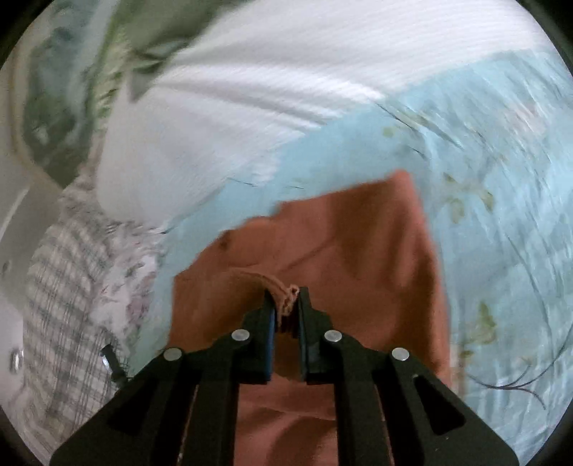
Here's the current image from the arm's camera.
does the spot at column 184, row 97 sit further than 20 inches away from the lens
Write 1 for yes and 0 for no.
0
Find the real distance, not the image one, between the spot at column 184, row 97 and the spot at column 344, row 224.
Looks like 34.3 centimetres.
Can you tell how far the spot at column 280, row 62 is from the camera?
About 25.9 centimetres from the camera.
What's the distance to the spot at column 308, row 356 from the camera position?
Roughly 7.2 centimetres.
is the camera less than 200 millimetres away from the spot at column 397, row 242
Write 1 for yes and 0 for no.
1
